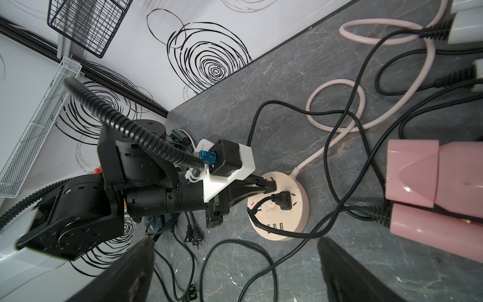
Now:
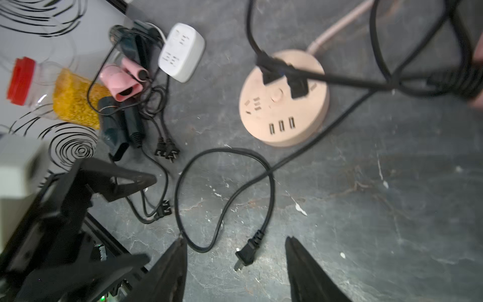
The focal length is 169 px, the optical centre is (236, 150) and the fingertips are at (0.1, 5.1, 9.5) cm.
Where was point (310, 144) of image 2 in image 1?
[299, 246]
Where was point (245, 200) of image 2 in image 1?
[255, 290]
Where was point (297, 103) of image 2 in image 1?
[284, 212]
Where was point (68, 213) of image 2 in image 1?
out of view
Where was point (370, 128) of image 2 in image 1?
[338, 237]
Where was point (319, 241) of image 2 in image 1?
out of view
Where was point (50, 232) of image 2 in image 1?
out of view
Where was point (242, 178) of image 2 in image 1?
[252, 269]
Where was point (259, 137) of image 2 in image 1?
[262, 234]
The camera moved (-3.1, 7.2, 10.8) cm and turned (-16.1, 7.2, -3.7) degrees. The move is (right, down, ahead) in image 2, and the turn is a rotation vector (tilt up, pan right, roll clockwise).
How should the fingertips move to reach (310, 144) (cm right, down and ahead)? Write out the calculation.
Same point in image 1: (299, 246)
Lens distortion: small, but non-square pixels can throw off triangulation
Estimated depth: about 20.4 cm
Right of the camera = (x - centre x) * depth / focal length = (310 - 236) * 20.4 / 169 = 8.9 cm
Down from the camera = (y - centre y) * depth / focal length = (144 - 150) * 20.4 / 169 = -0.7 cm
Offset = (right, down, depth) - fingertips = (8.9, -0.7, 20.4) - (0.1, 5.1, 9.5) = (8.8, -5.8, 10.9) cm
Between the fingers? no
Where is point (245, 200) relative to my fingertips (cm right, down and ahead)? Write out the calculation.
Same point in image 1: (255, 290)
Lens distortion: small, but non-square pixels can throw off triangulation
Estimated depth: about 24.1 cm
Right of the camera: about 1.2 cm
Down from the camera: about 6.6 cm
Offset = (right, down, depth) - fingertips = (1.2, 6.6, 24.1) - (0.1, 5.1, 9.5) = (1.1, 1.5, 14.6) cm
Between the fingers? no
